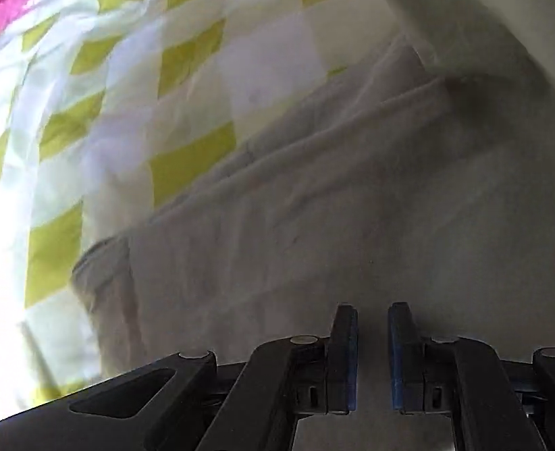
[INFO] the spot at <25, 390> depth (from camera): 27 cm
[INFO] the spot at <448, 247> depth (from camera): 16 cm
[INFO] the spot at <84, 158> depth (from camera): 33 cm
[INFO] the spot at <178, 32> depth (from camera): 36 cm
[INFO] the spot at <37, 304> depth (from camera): 29 cm
